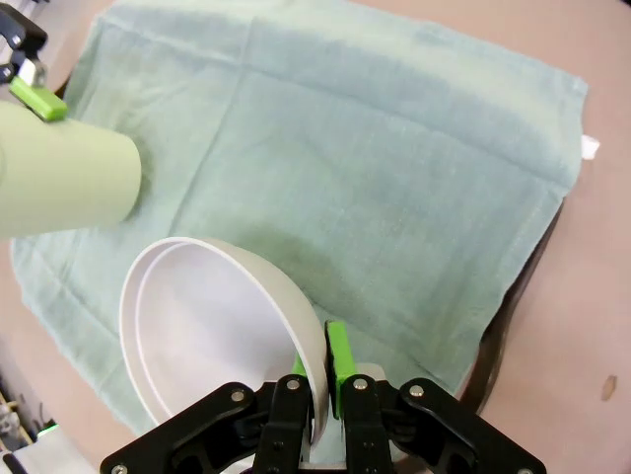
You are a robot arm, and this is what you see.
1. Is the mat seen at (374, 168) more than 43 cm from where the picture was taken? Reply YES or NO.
NO
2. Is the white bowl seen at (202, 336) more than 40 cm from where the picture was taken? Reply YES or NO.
NO
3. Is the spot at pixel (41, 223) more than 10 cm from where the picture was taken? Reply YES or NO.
YES
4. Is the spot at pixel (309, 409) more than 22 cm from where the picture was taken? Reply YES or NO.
NO
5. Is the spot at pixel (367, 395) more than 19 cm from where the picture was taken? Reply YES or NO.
NO
